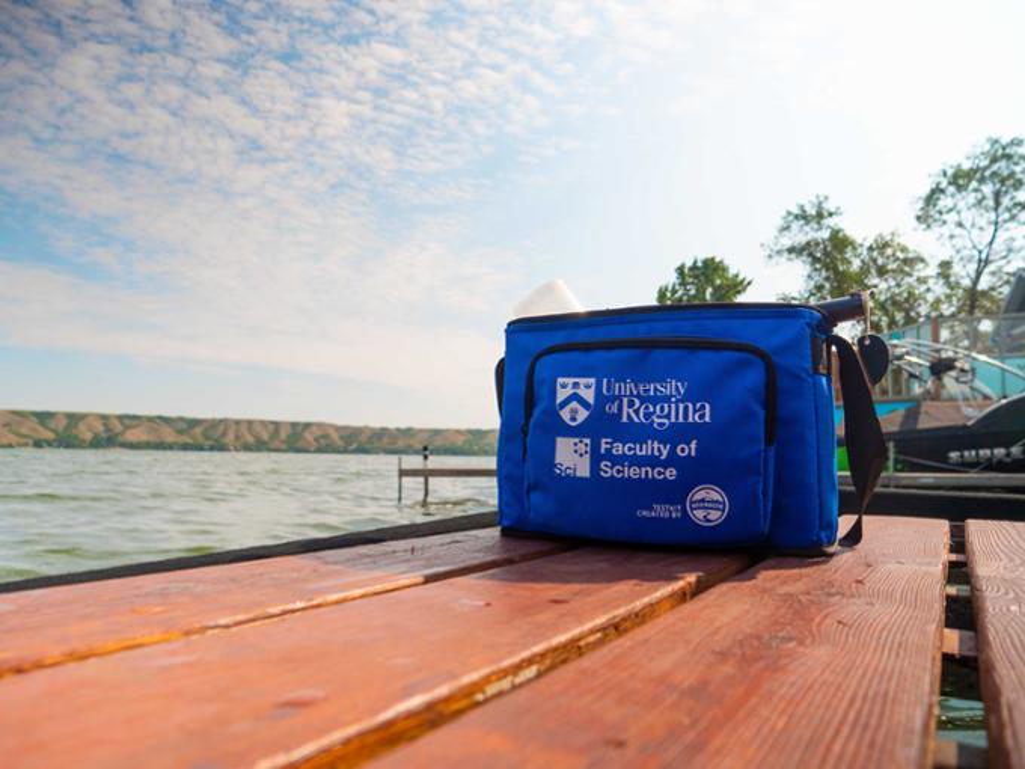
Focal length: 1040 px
The span of the black shoulder strap at 859,431 from edge to edge is 3.3 centimeters.
The real-world width of the bag front pocket at 650,439 is close to 19.9 centimeters.
The longest measurement of the blue cooler bag at 683,427 is around 30.5 centimeters.
The range from the camera to the black shoulder strap at 859,431 is 91.2 centimeters.
As far as I can tell, the bag zipper at 674,308 is 85.4 centimeters from the camera.
